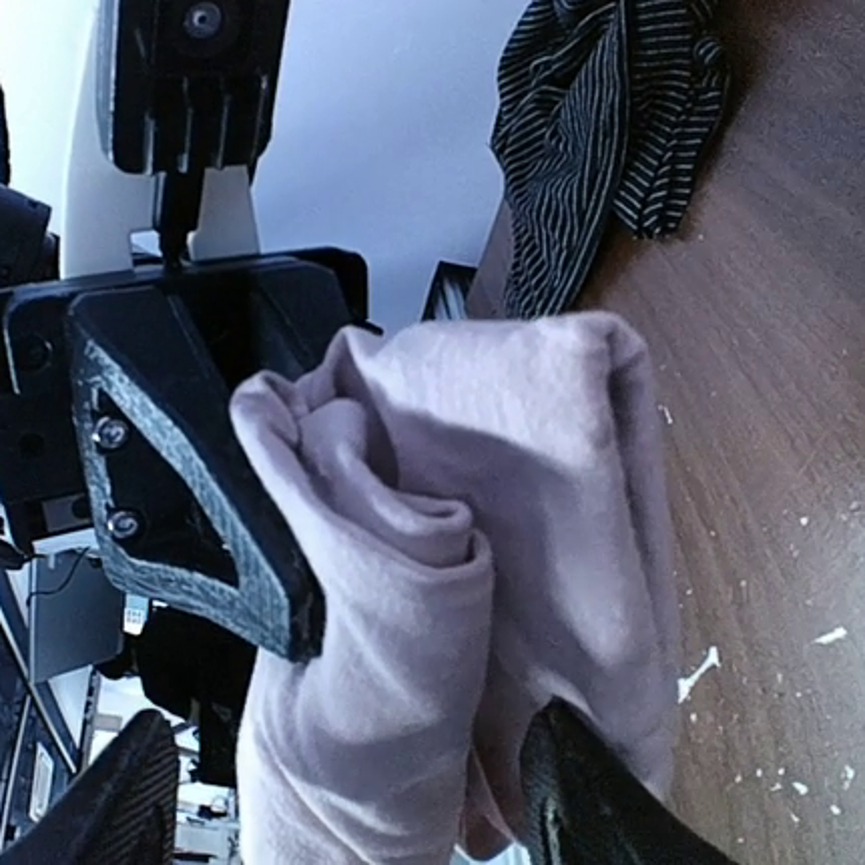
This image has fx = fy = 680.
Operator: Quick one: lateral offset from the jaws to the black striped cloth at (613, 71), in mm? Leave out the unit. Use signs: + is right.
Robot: +111
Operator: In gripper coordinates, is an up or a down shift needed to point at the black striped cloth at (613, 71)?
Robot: up
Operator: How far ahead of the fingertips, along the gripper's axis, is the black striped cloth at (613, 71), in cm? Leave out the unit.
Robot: 21
